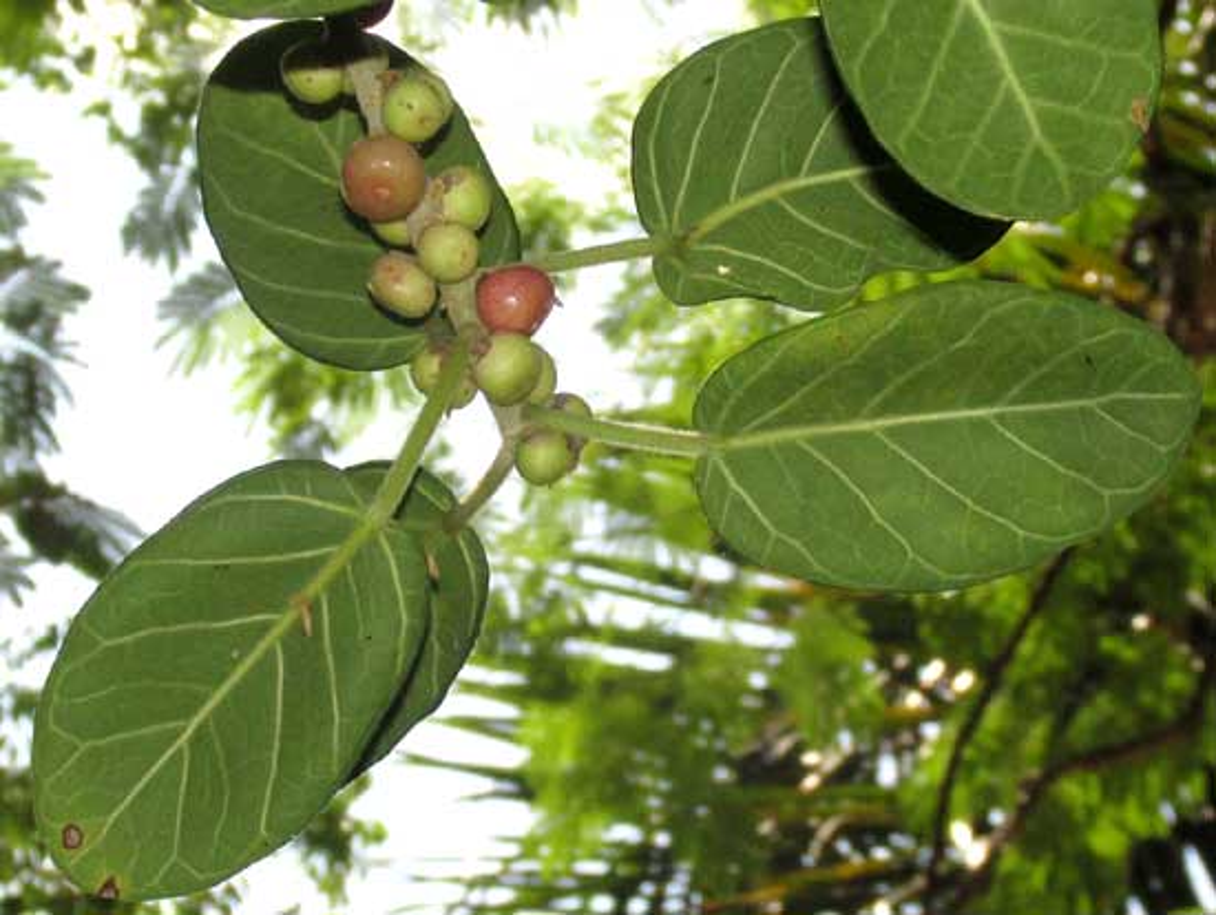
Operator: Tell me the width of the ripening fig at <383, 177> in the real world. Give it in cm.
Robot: 1.5 cm
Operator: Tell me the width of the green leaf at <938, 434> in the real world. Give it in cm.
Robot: 5.3 cm
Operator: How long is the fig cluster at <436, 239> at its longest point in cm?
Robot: 8.8 cm
